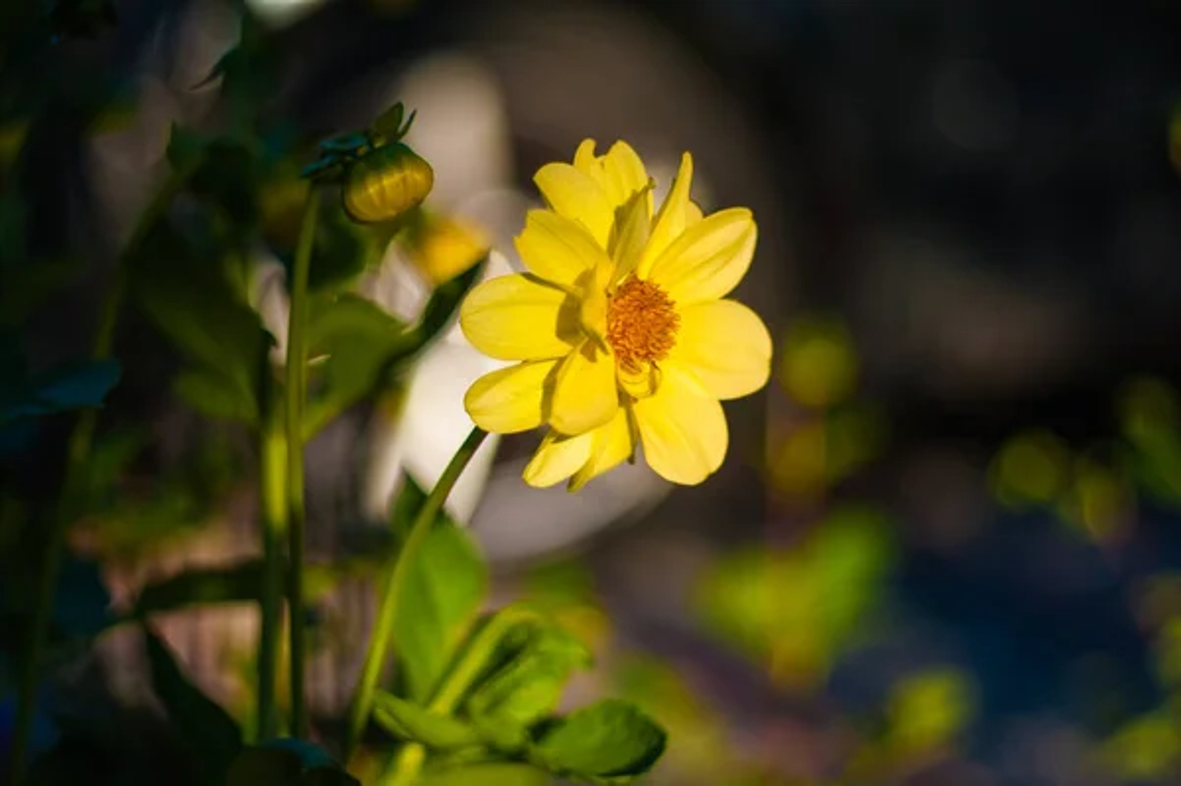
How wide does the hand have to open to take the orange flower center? 1.8 cm
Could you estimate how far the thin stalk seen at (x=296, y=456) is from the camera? 56.2 cm
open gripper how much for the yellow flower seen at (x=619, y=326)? 7.8 cm
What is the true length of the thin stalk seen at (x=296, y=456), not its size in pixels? 13.6 cm
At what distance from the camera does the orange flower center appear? 56.5 cm
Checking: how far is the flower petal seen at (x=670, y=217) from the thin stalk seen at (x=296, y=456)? 10.9 cm
